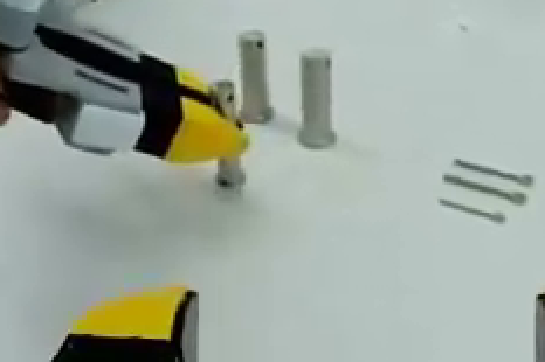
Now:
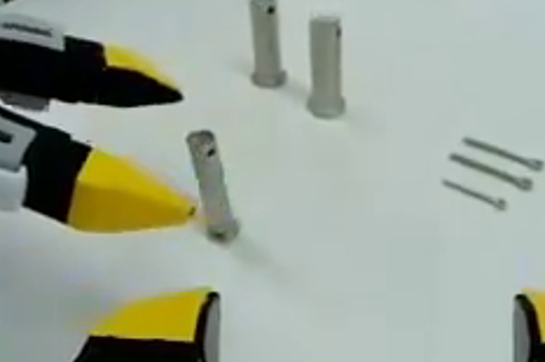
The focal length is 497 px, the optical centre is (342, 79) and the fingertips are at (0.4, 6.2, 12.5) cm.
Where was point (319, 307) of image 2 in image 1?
[328, 321]
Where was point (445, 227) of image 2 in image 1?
[443, 243]
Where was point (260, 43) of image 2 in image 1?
[249, 80]
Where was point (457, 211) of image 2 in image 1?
[455, 227]
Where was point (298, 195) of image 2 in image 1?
[297, 219]
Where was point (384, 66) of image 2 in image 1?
[369, 99]
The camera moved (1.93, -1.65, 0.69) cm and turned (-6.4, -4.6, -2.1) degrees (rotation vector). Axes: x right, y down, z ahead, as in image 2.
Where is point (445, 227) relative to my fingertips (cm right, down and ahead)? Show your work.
Match in image 1: (443, 243)
Lens distortion: small
With the camera's turn undone = (443, 243) rotated by (6.4, 4.6, 2.1) degrees = (477, 190)
Shift in y = 190 - 227 = -37 px
Pixels from centre = 190 - 79 = 111 px
Depth = (focal length · move down - pixels from centre · move ahead) / shift = (497 · (-1.65) - 111 · 0.69) / (-37) = (-820.05 - 76.59) / (-37) = -896.64 / (-37) = 24.2 cm
Right of the camera ≈ 5.3 cm
Down from the camera ≈ 7.6 cm
From the fingertips = (right, down, depth) - fingertips = (5.3, 7.6, 24.2) - (0.4, 6.2, 12.5) = (4.9, 1.4, 11.7) cm
Between the fingers? no
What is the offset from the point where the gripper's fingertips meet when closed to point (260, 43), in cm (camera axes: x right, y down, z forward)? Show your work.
Match in image 1: (249, 80)
Lens distortion: small
With the camera's turn undone = (249, 80) rotated by (6.4, 4.6, 2.1) degrees = (290, 22)
Shift in x = 290 - 260 = 30 px
Pixels from centre = 290 - 342 = -52 px
Depth = (focal length · move right - pixels from centre · move ahead) / shift = (497 · 1.93 - (-52) · 0.69) / 30 = (959.21 - (-35.88)) / 30 = 995.09 / 30 = 33.2 cm
Right of the camera = (x - centre x) · depth / focal length = (260 - 342) · 33.2 / 497 = -5.5 cm
Down from the camera = (y - centre y) · depth / focal length = (43 - 79) · 33.2 / 497 = -2.4 cm
From the fingertips = (right, down, depth) - fingertips = (-5.5, -2.4, 33.2) - (0.4, 6.2, 12.5) = (-5.9, -8.6, 20.7) cm
Between the fingers? no
